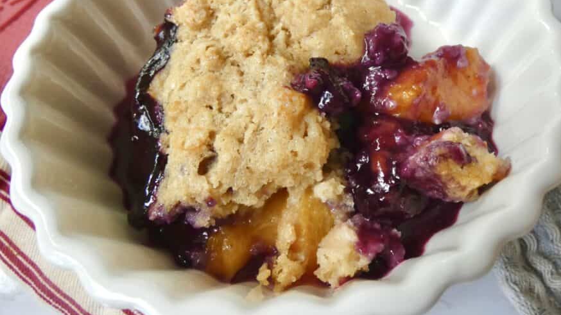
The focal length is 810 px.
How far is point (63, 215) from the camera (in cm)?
16.5
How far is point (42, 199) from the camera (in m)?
0.165
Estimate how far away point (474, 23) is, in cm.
21.9
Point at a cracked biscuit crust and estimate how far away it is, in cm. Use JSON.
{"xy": [253, 78], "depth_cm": 18.1}
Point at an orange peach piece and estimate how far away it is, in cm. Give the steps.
Location: (440, 89)
Opposite edges: (381, 102), (489, 77)
Apparent size = sqrt((489 - 381)^2 + (102 - 77)^2) = 111 px
True size ≈ 2.5 cm
Distance = focal length * true size / apparent size = 810 * 2.5 / 111 = 18.2 cm
